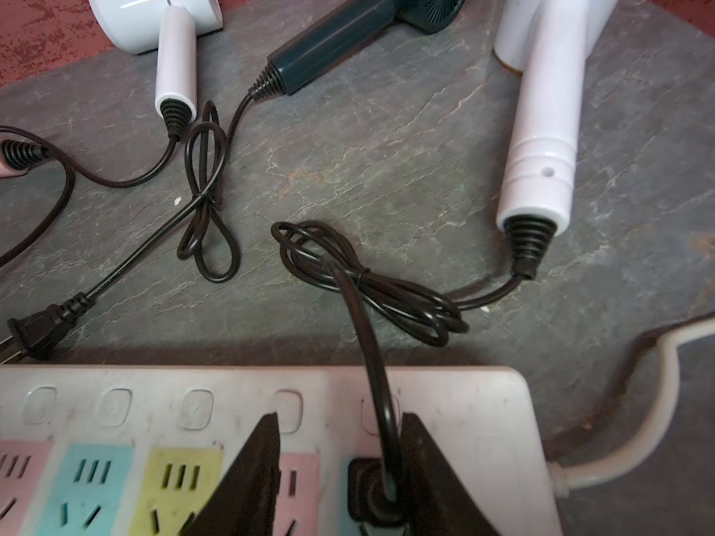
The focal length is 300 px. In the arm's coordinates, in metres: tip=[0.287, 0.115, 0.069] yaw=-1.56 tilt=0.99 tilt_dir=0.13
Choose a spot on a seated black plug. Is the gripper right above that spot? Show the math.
Seated black plug: pixel (364, 487)
Going straight down, the gripper lands at: (355, 436)
Gap right in the picture ≈ 0.004 m
Gap up in the picture ≈ -0.016 m
Picture right, in the arm's axes = (cos(yaw), sin(yaw)) = (cos(-1.56), sin(-1.56)) = (0.011, -1.000)
Picture up, in the arm's axes = (-sin(yaw), cos(yaw)) = (1.000, 0.011)
Move = gap right × picture right + gap up × picture up = 0.004 × (0.011, -1.000) + (-0.016) × (1.000, 0.011) = (-0.016, -0.004) m
New position = tip + move = (0.287, 0.115) + (-0.016, -0.004) = (0.271, 0.111) m
Length of the move = √((-0.016)² + (-0.004)²) = 0.016 m
Lined up (within 0.02 m)? 0.016 < 0.02, so yes
